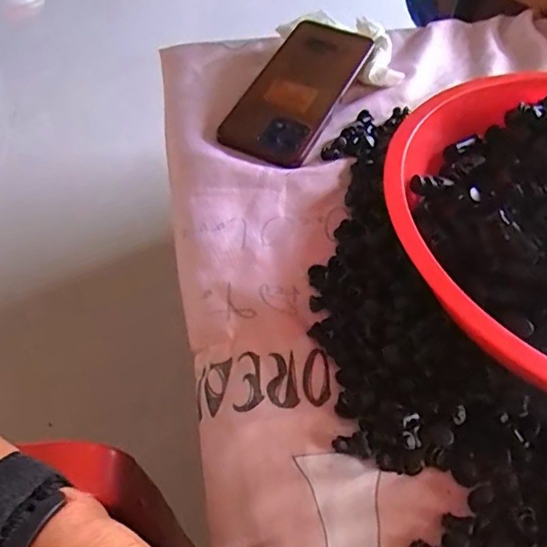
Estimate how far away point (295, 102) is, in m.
0.42
